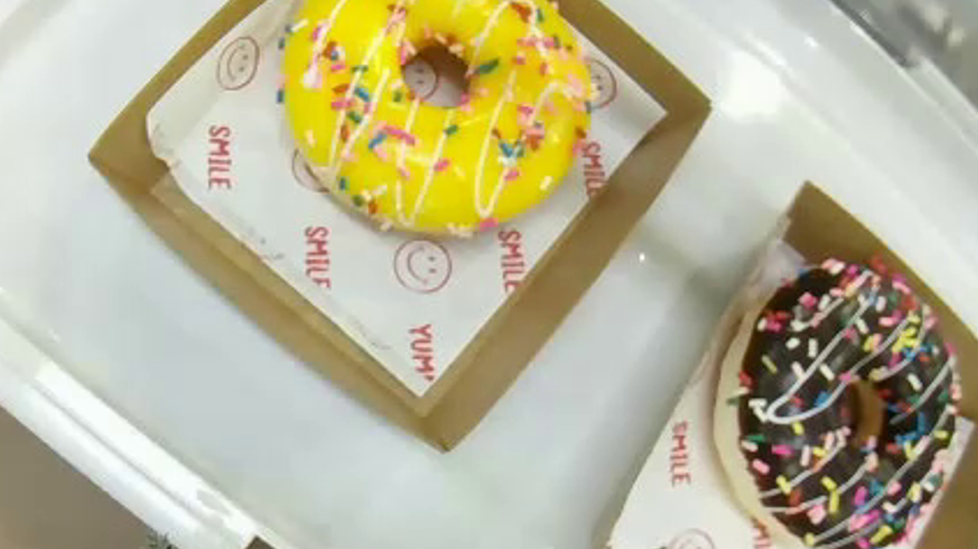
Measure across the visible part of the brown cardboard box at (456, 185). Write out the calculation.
Physical size ≈ 13.6 cm
Edges: (231, 0), (585, 291)
Size in the image = sqrt((585 - 231)^2 + (291 - 0)^2) = 458 px
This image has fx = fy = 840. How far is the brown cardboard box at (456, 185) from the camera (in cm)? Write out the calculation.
Distance = focal length * physical size / size in the image = 840 * 13.6 / 458 = 24.9 cm
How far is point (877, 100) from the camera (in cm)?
28.5
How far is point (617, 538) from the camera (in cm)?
24.8
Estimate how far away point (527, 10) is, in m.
0.24
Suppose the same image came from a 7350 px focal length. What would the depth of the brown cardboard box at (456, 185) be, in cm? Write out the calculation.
Distance = focal length * physical size / size in the image = 7350 * 13.6 / 458 = 218.3 cm
